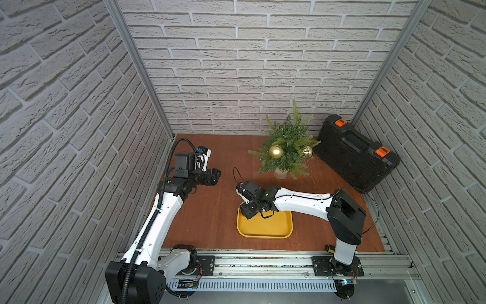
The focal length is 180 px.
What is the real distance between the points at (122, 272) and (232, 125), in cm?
93.8
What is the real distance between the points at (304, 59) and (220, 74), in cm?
42.3
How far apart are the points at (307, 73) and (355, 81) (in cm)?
27.0
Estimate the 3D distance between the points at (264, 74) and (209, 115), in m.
0.423
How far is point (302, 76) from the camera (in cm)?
95.7
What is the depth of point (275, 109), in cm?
112.6
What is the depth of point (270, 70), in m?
0.932
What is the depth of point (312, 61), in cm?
89.9
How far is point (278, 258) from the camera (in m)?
0.783
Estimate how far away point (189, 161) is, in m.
0.599
